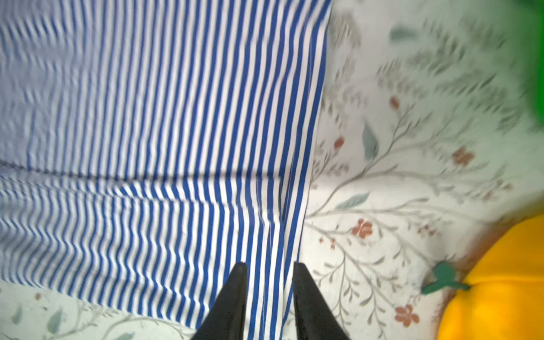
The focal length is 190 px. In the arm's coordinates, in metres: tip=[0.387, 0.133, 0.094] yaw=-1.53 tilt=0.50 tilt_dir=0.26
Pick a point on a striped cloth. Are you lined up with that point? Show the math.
Striped cloth: at (159, 101)
Spot straight below the gripper: (280, 232)
Error right in the picture: about -0.108 m
Error up in the picture: about 0.106 m
Picture right, in the arm's axes = (cos(yaw), sin(yaw)) = (cos(-1.53), sin(-1.53)) = (0.041, -0.999)
Picture up, in the arm's axes = (-sin(yaw), cos(yaw)) = (0.999, 0.041)
Move = error right * picture right + error up * picture up = -0.108 * (0.041, -0.999) + 0.106 * (0.999, 0.041) = (0.101, 0.112) m
Goal = tip + move = (0.387, 0.133) + (0.101, 0.112) = (0.488, 0.245) m
Distance to move = sqrt(0.101^2 + 0.112^2) = 0.151 m
Lined up (within 0.02 m)? 0.151 >= 0.02, so no
